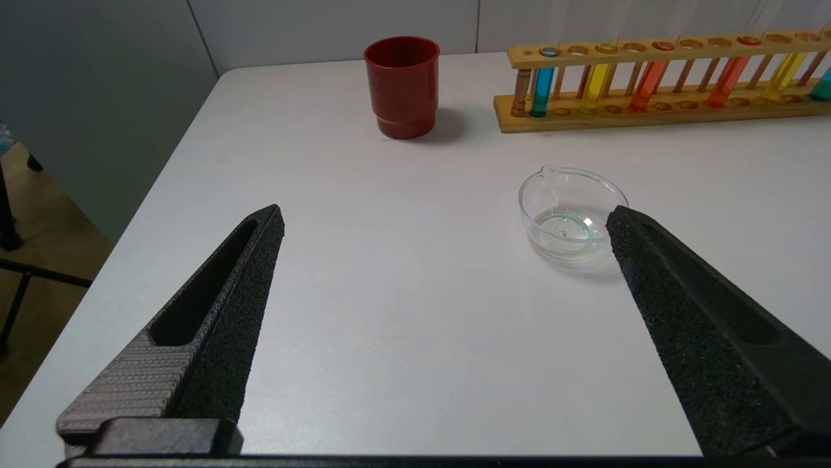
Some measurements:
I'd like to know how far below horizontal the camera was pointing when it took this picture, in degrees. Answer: About 48 degrees.
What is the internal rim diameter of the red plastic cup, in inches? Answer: About 3.0 in.
